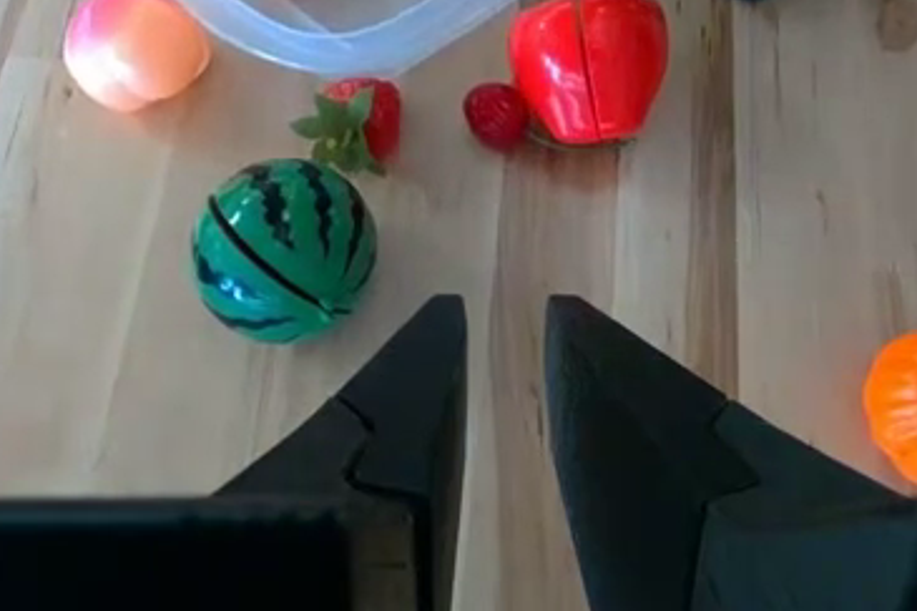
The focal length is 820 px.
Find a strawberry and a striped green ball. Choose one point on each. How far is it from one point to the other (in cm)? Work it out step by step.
Strawberry: pixel (352, 129), depth ≈ 30.1 cm
Striped green ball: pixel (285, 235), depth ≈ 25.1 cm
Gap in the image plane ≈ 4.0 cm
Depth gap = 30.1 - 25.1 = 5.0 cm
Distance = √(gap in the image plane² + depth gap²) = √(4.0² + 5.0²) = 6.4 cm
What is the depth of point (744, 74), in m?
0.322
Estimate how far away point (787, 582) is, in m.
0.048
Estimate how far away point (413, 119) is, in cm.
32.7
